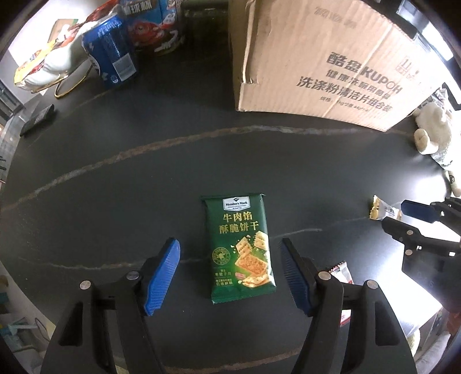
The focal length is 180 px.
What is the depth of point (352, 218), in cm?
14.8
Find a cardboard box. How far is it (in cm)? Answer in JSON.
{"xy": [328, 59], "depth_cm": 8.9}
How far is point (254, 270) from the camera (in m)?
0.13
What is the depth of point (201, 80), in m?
0.18
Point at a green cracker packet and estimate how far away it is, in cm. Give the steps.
Location: (237, 227)
Edges: (211, 250), (268, 245)
Apparent span = √((268 − 211)² + (250 − 245)²) = 57 px
True span ≈ 4.4 cm
Distance = focal length × true span ÷ apparent span = 180 × 4.4 ÷ 57 = 13.9 cm
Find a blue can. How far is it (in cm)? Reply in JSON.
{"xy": [119, 69], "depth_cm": 15.6}
